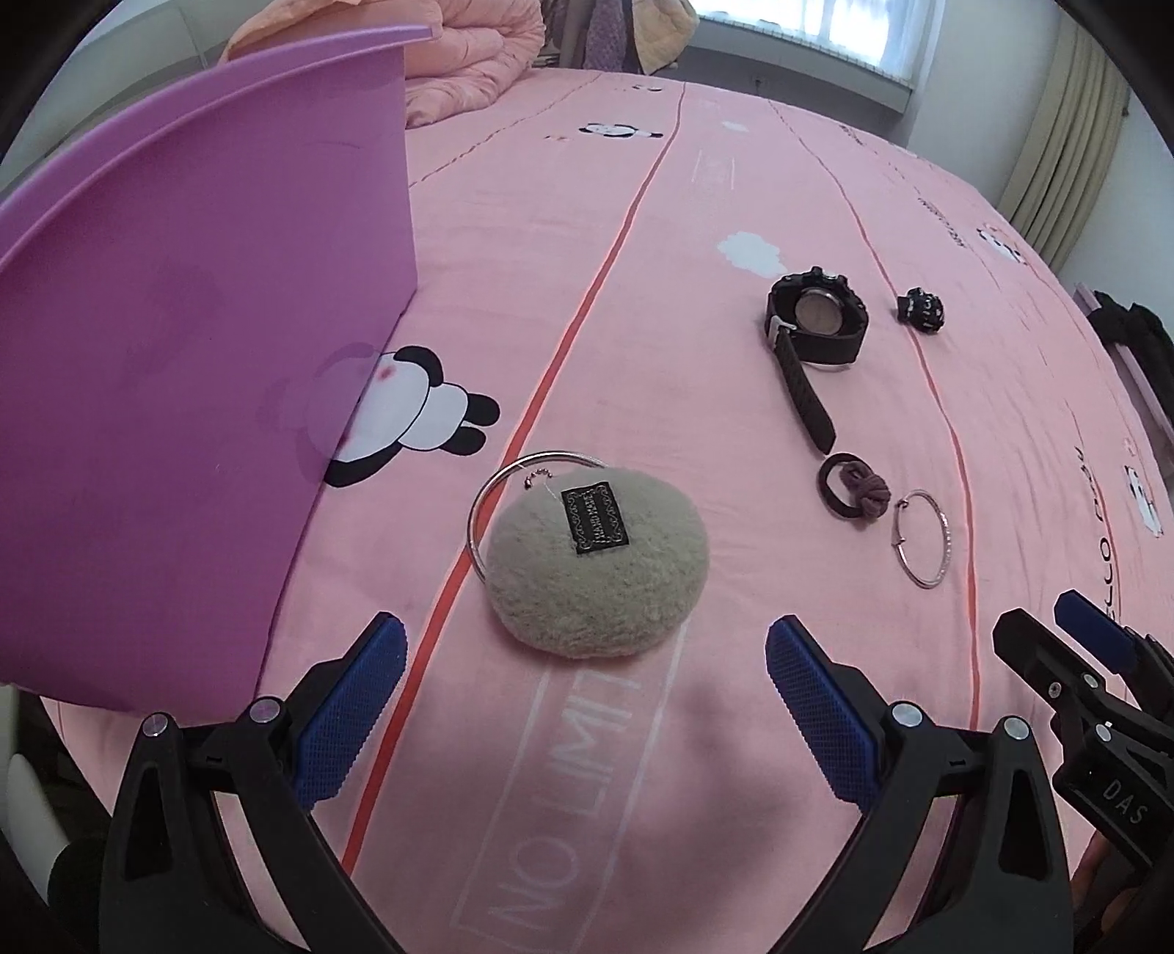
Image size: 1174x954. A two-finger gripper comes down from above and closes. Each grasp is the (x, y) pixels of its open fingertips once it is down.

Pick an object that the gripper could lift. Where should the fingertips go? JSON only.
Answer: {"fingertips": [[764, 370], [814, 385]]}

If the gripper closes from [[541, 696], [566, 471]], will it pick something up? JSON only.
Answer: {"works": true}

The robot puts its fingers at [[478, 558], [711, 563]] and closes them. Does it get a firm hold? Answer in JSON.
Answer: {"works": true}

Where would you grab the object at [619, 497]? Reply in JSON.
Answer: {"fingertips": [[476, 559], [718, 589]]}

